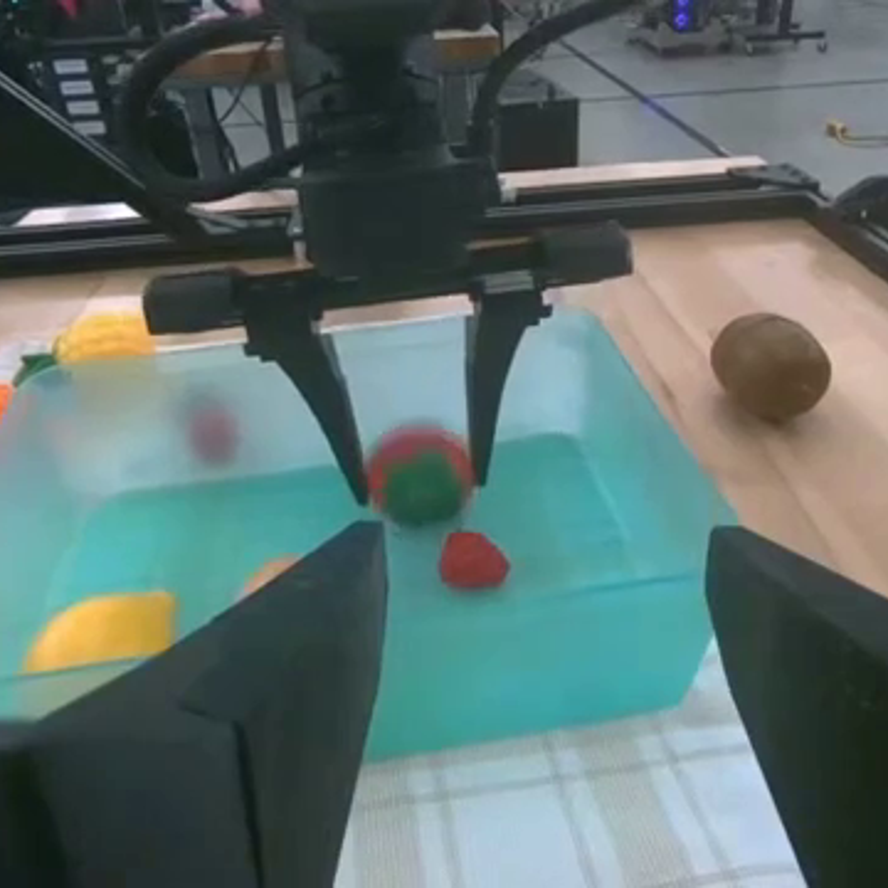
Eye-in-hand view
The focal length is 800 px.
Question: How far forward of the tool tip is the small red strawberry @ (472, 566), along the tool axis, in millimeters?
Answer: Still 176 millimeters.

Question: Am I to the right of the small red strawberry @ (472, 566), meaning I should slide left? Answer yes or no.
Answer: Yes

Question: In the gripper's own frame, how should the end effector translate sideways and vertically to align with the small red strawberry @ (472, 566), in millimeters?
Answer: You'd move 13 millimeters to the left and 97 millimeters down.

